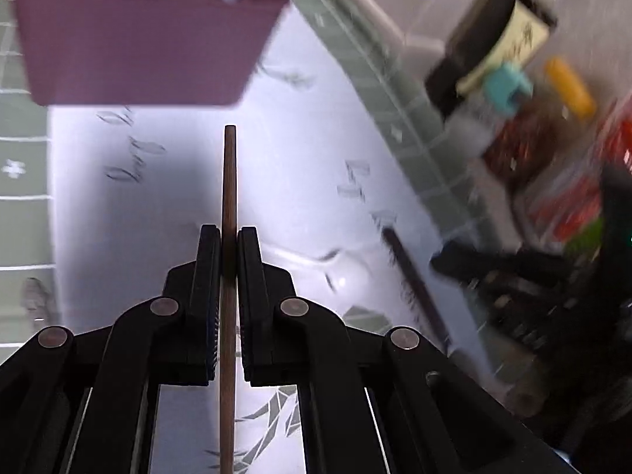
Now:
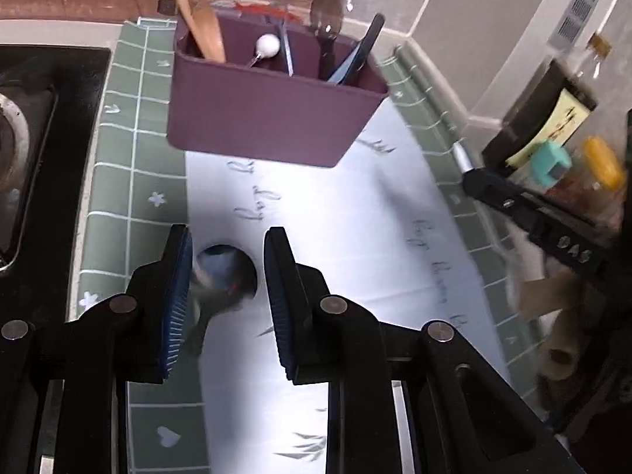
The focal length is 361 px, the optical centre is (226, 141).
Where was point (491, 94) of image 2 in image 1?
[430, 13]
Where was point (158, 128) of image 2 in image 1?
[22, 84]
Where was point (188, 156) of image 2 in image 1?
[52, 112]
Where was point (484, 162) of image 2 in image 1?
[428, 92]
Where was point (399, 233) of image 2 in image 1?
[328, 181]
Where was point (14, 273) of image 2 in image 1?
out of view
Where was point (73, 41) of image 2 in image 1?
out of view
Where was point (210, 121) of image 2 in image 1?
[67, 65]
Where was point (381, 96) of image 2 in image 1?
[279, 8]
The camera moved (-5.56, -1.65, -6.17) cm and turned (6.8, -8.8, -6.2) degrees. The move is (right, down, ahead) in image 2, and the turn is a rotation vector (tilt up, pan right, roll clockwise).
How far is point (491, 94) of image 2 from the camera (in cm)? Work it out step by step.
Match in image 1: (430, 13)
Lens distortion: too large to triangulate
Depth ≈ 38.4 cm
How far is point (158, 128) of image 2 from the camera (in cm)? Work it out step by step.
Match in image 1: (22, 84)
Lens distortion: too large to triangulate
Depth ≈ 35.0 cm
